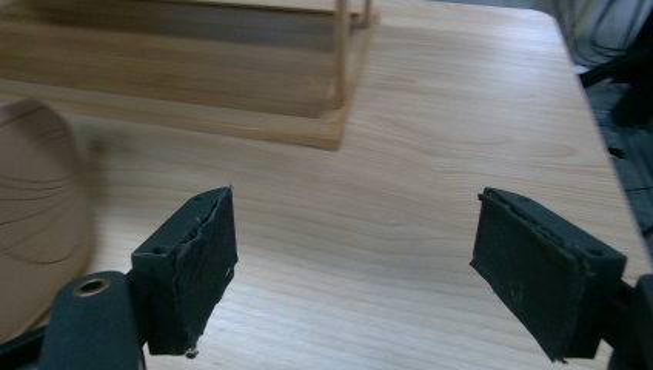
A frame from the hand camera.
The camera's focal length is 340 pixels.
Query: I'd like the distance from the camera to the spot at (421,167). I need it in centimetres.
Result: About 22.3 centimetres.
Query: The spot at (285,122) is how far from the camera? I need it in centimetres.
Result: Approximately 24.3 centimetres.
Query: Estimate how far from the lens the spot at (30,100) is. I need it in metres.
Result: Looks like 0.194 metres.
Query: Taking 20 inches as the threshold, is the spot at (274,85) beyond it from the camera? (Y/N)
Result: N
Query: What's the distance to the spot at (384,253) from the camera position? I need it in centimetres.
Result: Roughly 18.2 centimetres.
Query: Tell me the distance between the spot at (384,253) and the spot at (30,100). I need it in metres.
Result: Somewhere around 0.222 metres.
